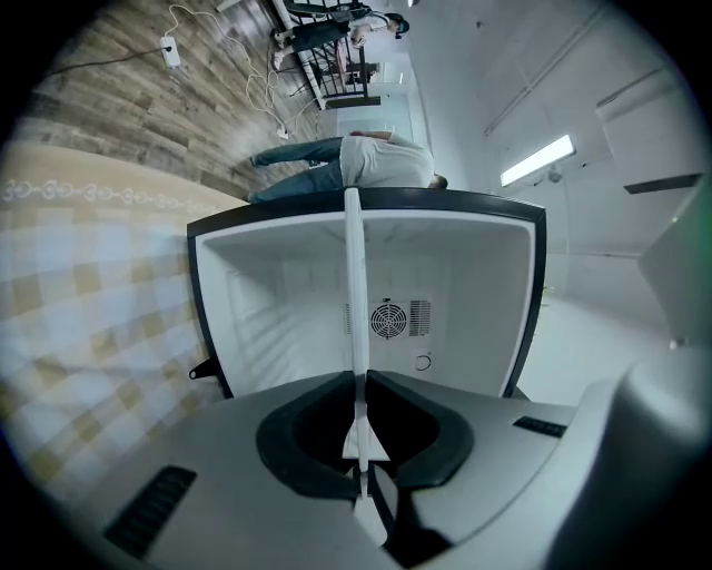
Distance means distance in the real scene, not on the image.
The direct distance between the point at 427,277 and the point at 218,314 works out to 0.352 metres.
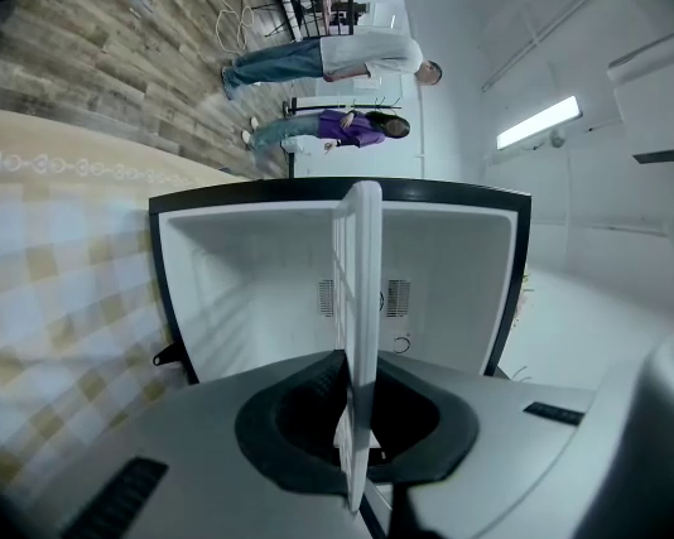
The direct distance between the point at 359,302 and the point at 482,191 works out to 0.188 metres.
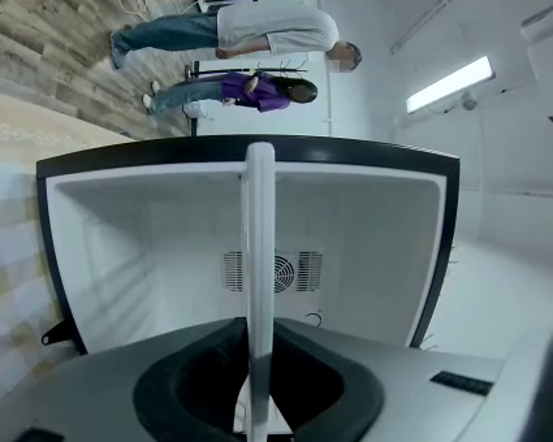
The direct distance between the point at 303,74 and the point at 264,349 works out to 3.447 metres.
